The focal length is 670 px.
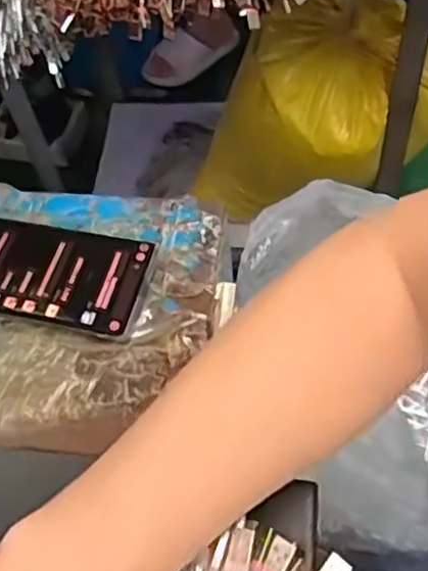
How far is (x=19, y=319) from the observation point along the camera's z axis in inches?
18.00

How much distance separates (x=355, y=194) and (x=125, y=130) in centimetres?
84.7

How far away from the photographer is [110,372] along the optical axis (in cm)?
43.6

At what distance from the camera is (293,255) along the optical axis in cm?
81.2

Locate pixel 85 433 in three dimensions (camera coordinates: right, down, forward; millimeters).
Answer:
(-76, 85, 416)

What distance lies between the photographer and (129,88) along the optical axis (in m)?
1.63

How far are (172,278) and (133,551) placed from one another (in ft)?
0.61

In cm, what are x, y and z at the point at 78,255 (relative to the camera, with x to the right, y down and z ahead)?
(-9.5, -2.2, 46.8)

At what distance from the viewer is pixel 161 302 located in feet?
1.50

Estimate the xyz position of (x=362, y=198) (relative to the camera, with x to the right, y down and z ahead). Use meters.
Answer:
(0.170, -0.101, 0.759)

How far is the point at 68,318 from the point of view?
447 millimetres

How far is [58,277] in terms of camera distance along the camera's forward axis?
459mm

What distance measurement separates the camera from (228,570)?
35.9 centimetres

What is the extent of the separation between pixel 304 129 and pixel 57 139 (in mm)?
852

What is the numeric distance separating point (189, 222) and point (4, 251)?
0.438 feet

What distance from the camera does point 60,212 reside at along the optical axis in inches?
19.66
